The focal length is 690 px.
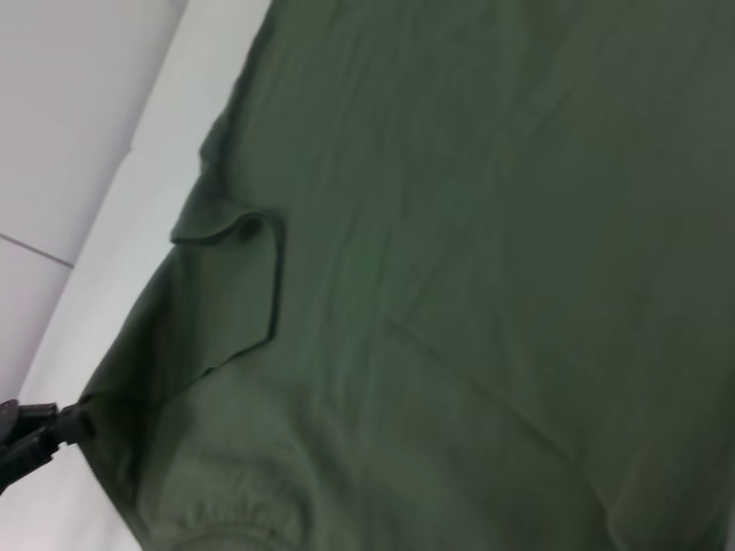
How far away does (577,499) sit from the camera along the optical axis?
0.241 m

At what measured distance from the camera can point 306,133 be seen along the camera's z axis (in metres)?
0.512

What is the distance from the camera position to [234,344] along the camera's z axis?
1.499ft

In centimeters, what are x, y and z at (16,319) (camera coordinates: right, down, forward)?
(-42.0, 4.9, 82.7)

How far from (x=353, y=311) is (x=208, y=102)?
1.412 feet

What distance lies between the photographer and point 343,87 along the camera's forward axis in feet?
1.624

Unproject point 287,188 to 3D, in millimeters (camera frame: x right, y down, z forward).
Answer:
(-62, -64, 497)

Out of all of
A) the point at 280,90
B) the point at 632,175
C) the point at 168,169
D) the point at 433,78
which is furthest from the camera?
the point at 168,169

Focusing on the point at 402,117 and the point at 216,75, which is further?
the point at 216,75

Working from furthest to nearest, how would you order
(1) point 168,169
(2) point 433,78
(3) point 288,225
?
(1) point 168,169
(3) point 288,225
(2) point 433,78

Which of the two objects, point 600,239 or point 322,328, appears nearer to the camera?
point 600,239

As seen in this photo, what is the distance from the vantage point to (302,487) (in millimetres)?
349

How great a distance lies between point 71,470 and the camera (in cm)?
58.4

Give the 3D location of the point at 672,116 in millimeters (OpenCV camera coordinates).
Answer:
(115, -62, 271)

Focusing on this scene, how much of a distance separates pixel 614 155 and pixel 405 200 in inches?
5.00

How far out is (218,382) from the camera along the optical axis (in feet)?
1.487

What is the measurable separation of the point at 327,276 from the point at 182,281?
0.630ft

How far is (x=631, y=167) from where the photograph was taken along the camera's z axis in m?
0.276

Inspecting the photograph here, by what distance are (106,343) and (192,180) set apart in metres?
0.174

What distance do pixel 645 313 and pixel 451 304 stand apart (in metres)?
0.095

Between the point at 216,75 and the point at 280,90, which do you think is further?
the point at 216,75

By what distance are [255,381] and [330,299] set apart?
7.2 cm

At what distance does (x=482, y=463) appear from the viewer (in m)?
0.275
